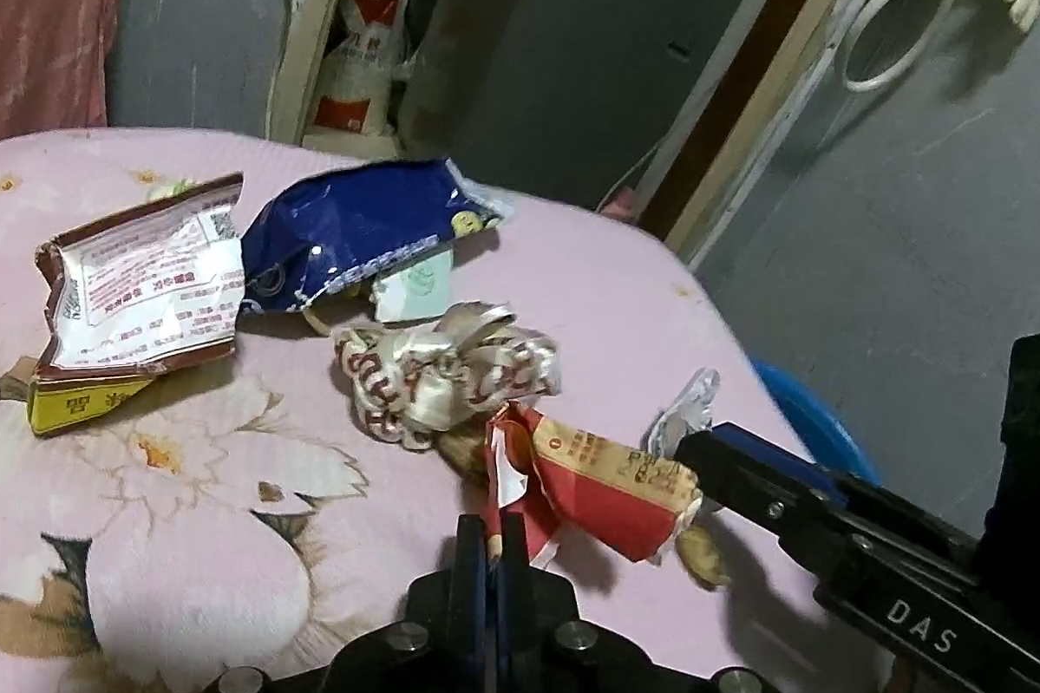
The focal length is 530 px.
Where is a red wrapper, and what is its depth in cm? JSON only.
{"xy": [554, 473], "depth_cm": 12.6}
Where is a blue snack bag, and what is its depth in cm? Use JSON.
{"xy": [328, 233], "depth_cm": 16.5}
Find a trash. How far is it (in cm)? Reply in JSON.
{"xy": [144, 300], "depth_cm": 11.8}
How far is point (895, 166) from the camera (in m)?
0.603
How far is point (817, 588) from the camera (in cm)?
10.9
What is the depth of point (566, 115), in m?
1.028
